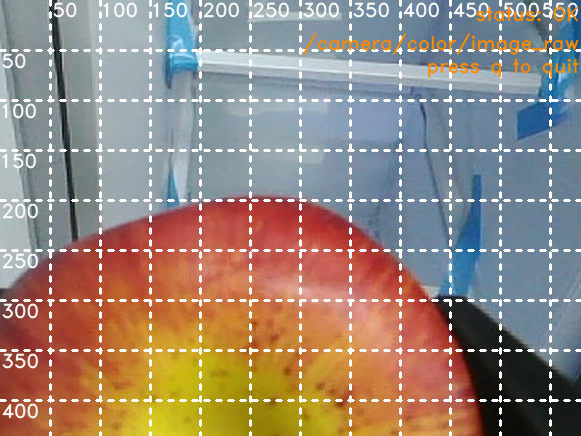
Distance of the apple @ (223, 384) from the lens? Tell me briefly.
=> It's roughly 8.8 cm from the lens.
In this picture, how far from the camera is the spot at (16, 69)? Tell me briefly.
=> It's roughly 31.9 cm from the lens.
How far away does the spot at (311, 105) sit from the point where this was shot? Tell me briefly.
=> That's 102.2 cm.
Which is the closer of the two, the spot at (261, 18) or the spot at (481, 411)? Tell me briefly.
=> The closer one is the spot at (481, 411).
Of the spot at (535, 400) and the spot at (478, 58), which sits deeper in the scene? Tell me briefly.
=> The spot at (478, 58) is more distant.
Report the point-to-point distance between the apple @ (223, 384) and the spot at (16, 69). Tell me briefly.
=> Looks like 26.8 cm.
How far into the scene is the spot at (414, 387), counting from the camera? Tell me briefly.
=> It's about 9.1 cm away.
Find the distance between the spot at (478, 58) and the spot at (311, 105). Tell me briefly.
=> I get 27.6 cm.
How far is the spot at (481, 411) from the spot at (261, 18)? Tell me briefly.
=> 87.1 cm
